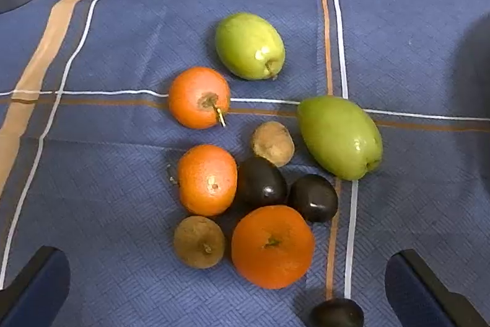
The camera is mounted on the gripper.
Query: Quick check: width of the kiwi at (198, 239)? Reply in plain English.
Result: Maybe 25 mm.
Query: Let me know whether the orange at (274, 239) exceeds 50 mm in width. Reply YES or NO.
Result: NO
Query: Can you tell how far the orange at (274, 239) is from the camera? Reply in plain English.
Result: Depth: 163 mm.
